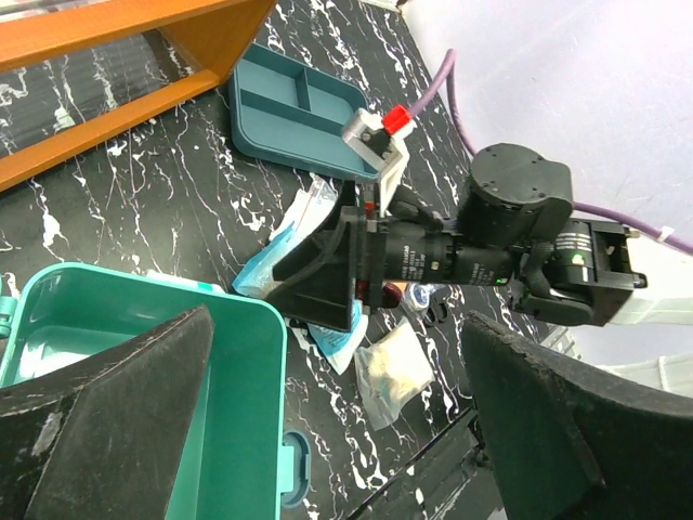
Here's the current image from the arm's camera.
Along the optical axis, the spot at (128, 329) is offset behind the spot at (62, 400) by 0.265 meters.
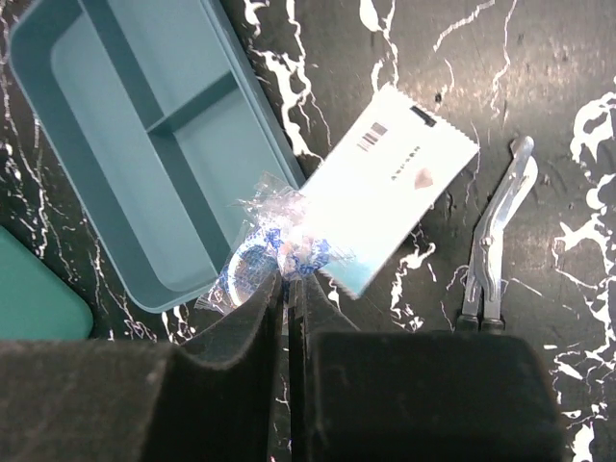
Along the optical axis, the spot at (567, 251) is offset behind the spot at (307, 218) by 0.051 meters.
